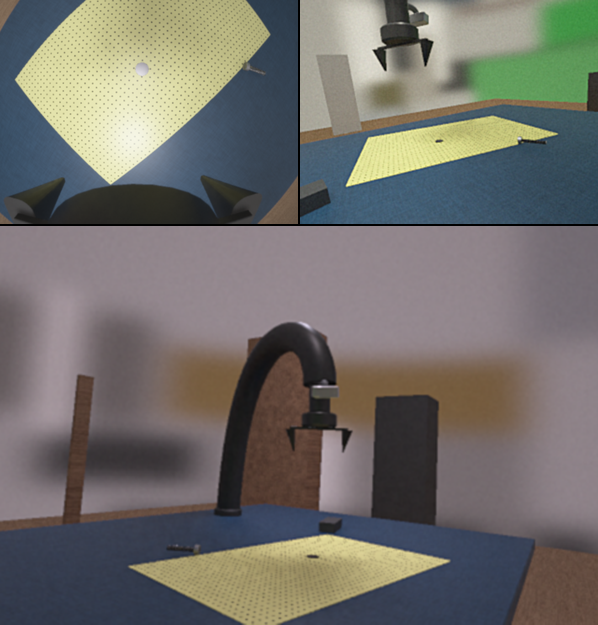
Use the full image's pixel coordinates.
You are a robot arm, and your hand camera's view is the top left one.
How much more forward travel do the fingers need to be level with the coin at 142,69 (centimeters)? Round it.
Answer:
21
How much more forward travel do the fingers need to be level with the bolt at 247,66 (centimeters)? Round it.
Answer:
18
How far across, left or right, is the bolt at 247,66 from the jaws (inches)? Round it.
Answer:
right 9
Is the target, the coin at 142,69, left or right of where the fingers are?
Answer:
right
